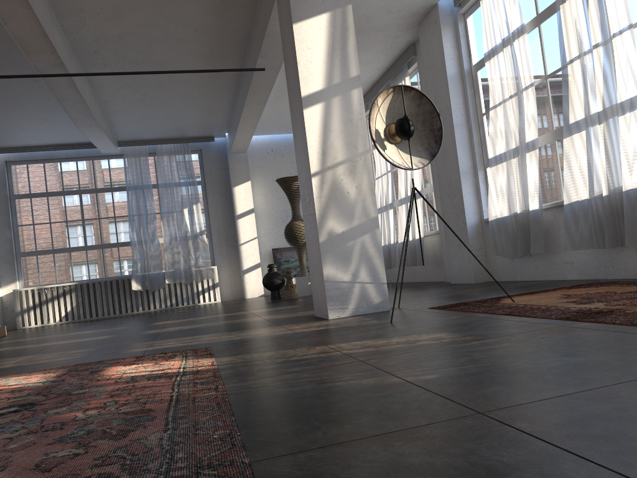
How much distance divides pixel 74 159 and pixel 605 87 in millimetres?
11452

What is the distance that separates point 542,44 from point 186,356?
519 centimetres

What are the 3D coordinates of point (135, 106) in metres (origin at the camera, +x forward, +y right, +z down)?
(10.47, -3.92, -2.74)

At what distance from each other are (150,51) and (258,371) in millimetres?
6989

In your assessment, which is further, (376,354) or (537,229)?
(537,229)

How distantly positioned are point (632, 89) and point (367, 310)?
120 inches

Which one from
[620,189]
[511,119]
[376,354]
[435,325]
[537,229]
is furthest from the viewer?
[511,119]

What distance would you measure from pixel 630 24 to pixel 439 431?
4844 millimetres

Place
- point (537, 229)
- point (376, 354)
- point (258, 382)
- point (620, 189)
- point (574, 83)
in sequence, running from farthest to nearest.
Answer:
point (537, 229), point (574, 83), point (620, 189), point (376, 354), point (258, 382)

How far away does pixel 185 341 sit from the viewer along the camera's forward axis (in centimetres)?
455

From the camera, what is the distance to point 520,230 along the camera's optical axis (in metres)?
6.55

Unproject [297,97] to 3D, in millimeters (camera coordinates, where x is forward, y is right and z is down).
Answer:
(5158, -422, -1438)

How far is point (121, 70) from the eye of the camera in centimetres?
871

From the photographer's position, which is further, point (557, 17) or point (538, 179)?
point (538, 179)

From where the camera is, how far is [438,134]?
480 centimetres

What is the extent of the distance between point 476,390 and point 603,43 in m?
4.65

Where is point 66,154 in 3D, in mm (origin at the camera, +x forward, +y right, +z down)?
(12657, -6322, -2213)

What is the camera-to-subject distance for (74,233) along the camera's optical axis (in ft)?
41.2

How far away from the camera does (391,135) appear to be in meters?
4.75

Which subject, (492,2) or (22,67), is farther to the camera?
(22,67)

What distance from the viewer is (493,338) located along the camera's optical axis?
108 inches

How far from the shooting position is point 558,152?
6164mm

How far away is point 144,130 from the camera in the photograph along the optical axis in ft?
39.6
